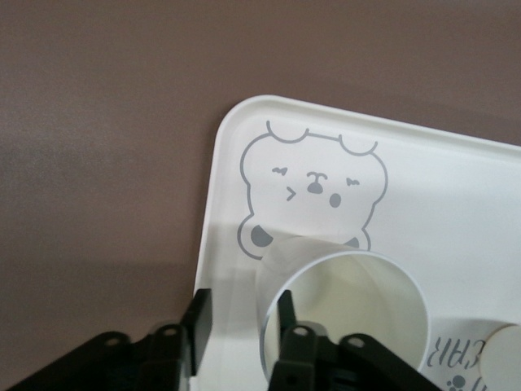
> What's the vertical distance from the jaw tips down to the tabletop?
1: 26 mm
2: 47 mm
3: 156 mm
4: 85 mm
2
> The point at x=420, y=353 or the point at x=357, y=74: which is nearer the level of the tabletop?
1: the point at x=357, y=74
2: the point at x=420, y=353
1
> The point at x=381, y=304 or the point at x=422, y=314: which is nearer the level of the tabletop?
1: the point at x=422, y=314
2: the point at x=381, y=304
2
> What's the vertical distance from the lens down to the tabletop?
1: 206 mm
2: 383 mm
1
